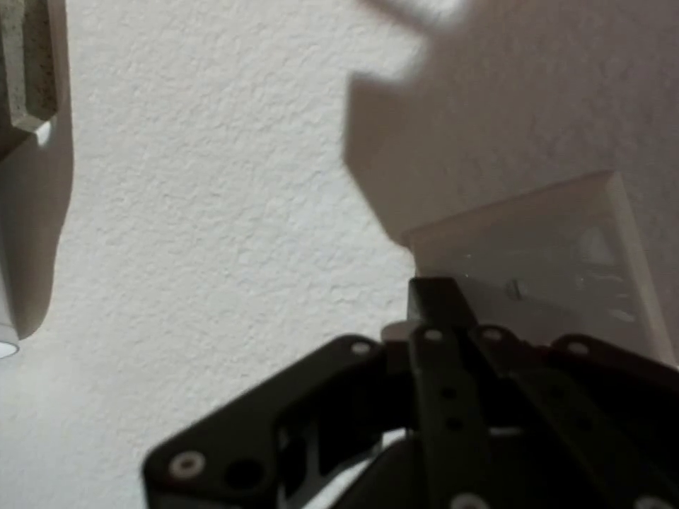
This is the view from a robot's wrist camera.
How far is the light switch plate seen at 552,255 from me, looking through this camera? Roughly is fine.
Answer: That's 16 centimetres.
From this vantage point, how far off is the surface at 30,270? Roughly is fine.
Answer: 39 centimetres, roughly.
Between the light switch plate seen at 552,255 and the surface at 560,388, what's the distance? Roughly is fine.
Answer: approx 7 centimetres
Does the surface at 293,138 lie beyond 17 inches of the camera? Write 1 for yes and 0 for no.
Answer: 0
